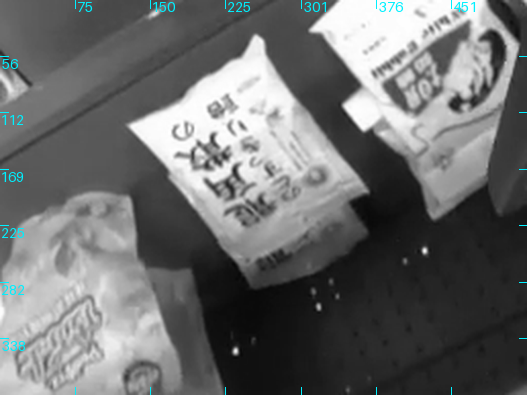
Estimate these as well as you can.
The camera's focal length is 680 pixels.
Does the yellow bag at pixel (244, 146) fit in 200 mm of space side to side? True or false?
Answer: true
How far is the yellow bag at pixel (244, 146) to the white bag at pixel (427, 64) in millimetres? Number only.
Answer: 166
